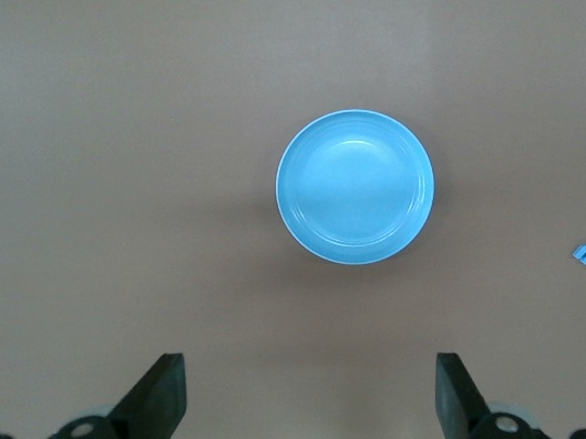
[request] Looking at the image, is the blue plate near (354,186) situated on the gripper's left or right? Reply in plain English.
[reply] My answer: right.
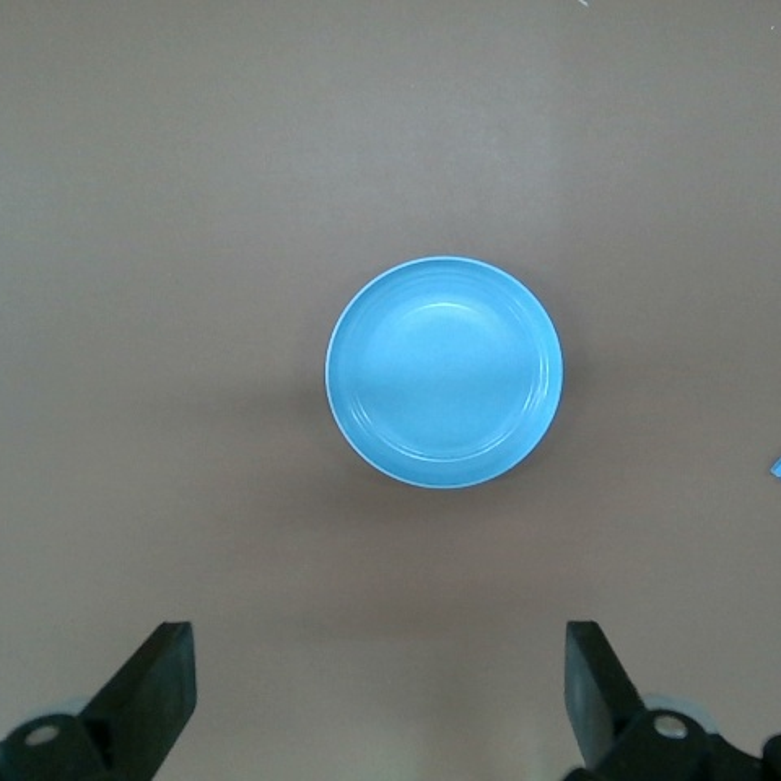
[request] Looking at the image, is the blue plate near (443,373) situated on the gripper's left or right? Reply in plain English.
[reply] My answer: right.
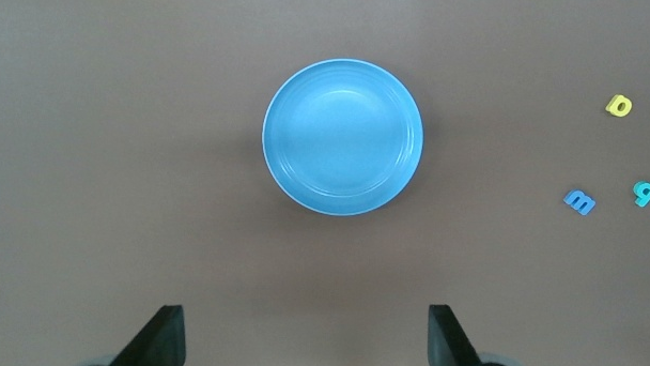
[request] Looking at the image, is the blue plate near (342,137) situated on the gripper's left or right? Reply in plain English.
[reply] My answer: right.
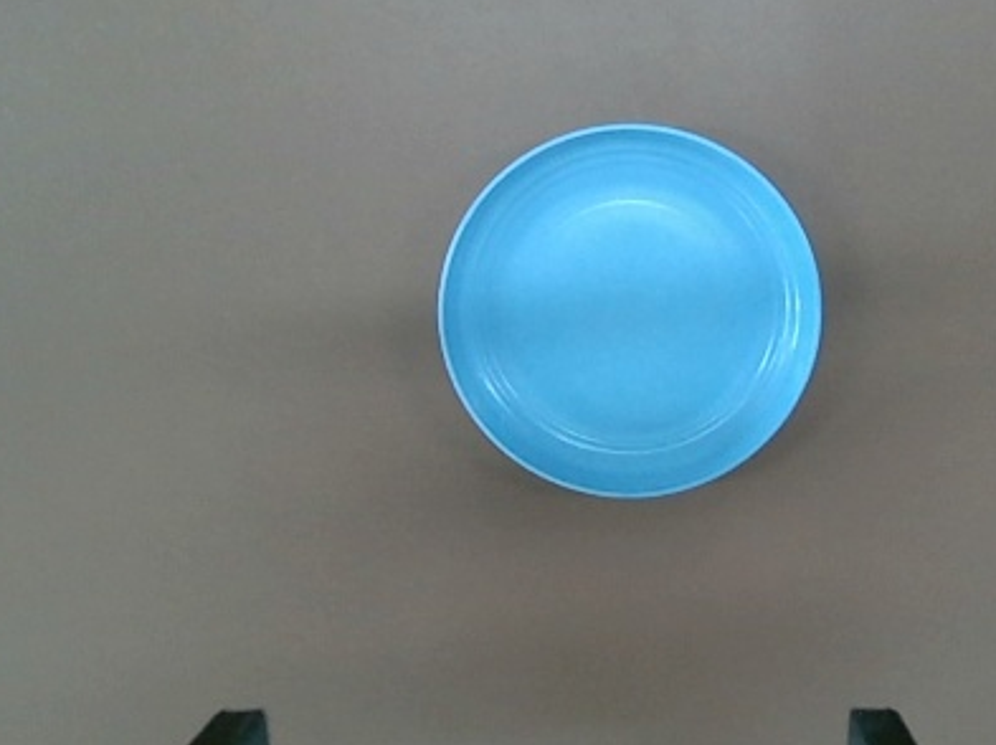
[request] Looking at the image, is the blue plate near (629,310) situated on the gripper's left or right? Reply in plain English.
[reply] My answer: right.
